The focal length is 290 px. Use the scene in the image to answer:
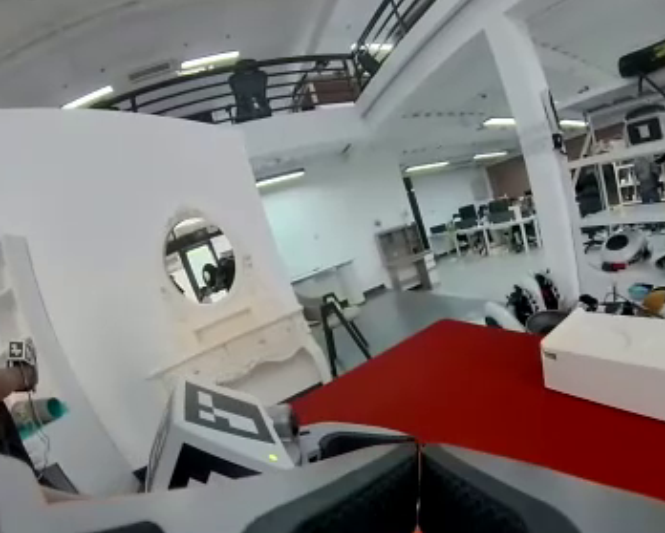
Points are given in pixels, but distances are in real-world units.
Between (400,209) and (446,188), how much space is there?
52.32 inches

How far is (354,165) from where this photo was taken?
5.181m

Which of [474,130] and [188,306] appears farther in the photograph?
[474,130]

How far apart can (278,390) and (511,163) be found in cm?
648.0

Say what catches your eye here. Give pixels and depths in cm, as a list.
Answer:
- white dresser (251,348): 167.7 cm

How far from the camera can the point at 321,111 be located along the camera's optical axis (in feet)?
12.146

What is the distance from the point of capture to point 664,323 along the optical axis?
0.705 ft

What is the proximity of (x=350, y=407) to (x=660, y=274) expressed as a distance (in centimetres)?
198.5

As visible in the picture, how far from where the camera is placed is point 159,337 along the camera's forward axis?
1829mm

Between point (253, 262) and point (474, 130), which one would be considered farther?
point (474, 130)

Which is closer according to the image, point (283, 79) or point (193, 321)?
point (193, 321)

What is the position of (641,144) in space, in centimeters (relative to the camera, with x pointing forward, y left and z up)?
(108.7, -179.9, 87.5)

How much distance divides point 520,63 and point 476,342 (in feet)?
7.002

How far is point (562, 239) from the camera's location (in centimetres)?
164.8

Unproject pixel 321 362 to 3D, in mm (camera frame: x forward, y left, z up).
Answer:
(1790, 83, -593)

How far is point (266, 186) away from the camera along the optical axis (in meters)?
4.938

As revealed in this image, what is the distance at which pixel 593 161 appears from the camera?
4.443ft

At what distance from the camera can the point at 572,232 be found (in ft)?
5.296
